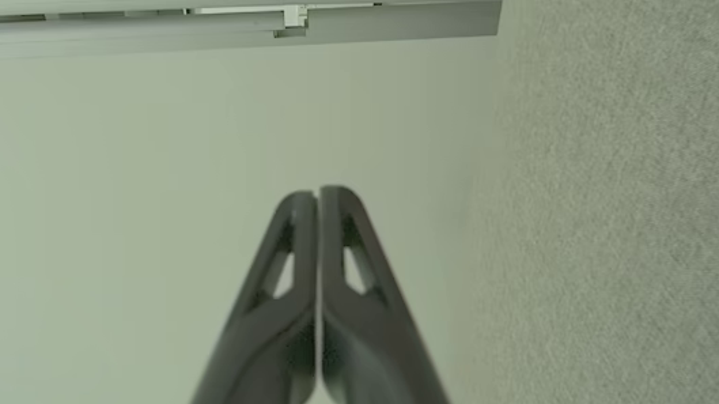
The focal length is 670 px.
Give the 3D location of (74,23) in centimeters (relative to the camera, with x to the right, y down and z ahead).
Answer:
(-30.7, -19.3, 69.4)

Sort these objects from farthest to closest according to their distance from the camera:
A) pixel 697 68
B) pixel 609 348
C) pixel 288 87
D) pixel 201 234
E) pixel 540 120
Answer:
pixel 201 234 → pixel 288 87 → pixel 540 120 → pixel 609 348 → pixel 697 68

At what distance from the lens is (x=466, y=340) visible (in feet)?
1.623

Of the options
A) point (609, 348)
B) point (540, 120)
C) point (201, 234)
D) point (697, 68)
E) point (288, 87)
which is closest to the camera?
point (697, 68)

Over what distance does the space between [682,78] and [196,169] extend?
68.4 cm

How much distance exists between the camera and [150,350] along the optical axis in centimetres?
101.8

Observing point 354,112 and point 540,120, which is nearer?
point 540,120

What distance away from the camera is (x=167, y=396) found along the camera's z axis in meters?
1.085

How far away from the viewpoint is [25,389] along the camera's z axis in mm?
1042

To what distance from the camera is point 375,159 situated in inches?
33.59

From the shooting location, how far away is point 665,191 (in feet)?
0.754

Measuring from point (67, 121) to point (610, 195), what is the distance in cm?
67.3

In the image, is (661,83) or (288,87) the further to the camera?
(288,87)

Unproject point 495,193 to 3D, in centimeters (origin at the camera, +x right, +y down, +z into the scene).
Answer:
(8.1, -0.5, 40.7)

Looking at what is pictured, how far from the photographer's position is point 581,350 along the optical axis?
29.6 cm

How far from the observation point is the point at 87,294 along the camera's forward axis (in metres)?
0.937

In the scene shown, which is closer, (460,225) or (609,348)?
(609,348)

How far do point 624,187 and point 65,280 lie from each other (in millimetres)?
841

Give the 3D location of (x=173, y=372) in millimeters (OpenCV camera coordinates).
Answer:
(-290, 267, 1053)

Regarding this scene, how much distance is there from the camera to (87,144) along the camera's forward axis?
2.584 ft

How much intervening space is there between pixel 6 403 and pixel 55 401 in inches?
3.08

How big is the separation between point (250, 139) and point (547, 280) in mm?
544
